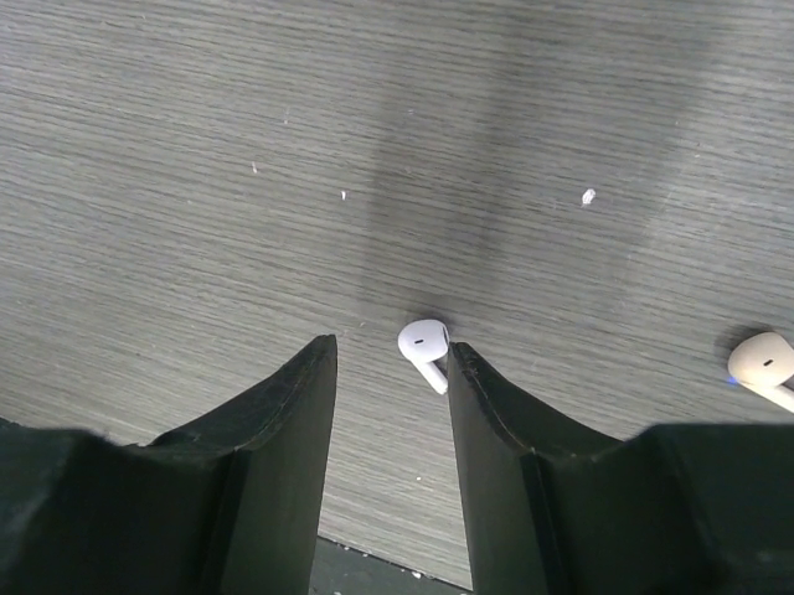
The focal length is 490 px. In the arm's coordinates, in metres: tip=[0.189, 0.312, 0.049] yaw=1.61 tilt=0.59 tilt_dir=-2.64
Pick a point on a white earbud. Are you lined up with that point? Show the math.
White earbud: at (423, 341)
Going straight down, the gripper lands at: (413, 320)
Offset right in the image ≈ 0.005 m
Offset up in the image ≈ -0.006 m
Image right, in the arm's axes = (cos(yaw), sin(yaw)) = (cos(1.61), sin(1.61)) = (-0.039, 0.999)
Image up, in the arm's axes = (-sin(yaw), cos(yaw)) = (-0.999, -0.039)
Move = offset right × image right + offset up × image up = 0.005 × (-0.039, 0.999) + (-0.006) × (-0.999, -0.039) = (0.006, 0.005) m
Goal = tip + move = (0.189, 0.312) + (0.006, 0.005) = (0.195, 0.317) m
Length of the move = √(0.006² + 0.005²) = 0.008 m
Lined up (within 0.02 m)? 0.008 < 0.02, so yes
